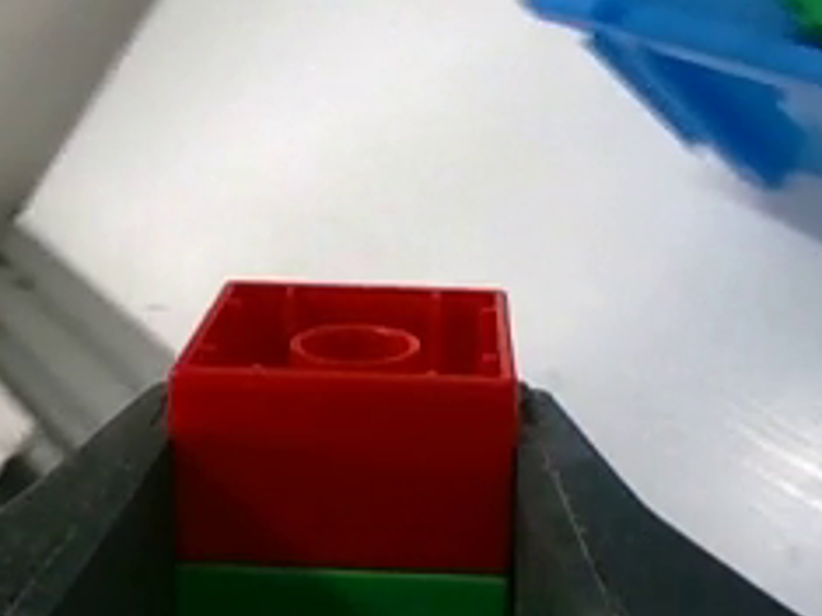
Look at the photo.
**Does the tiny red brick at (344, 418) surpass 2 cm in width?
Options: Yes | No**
Yes

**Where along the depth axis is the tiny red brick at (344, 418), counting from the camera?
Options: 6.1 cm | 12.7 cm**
12.7 cm

